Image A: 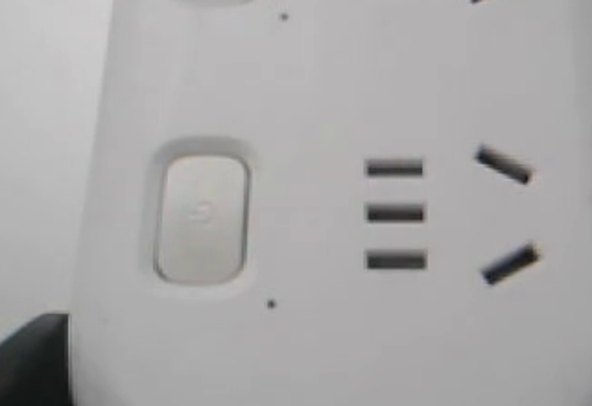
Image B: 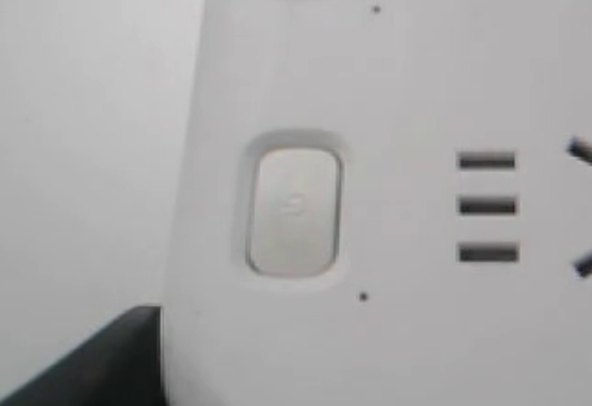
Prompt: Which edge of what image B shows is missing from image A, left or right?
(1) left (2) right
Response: 1

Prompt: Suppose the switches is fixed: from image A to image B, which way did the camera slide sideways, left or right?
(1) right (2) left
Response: 2

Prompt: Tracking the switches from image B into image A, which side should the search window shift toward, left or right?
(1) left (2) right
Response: 1

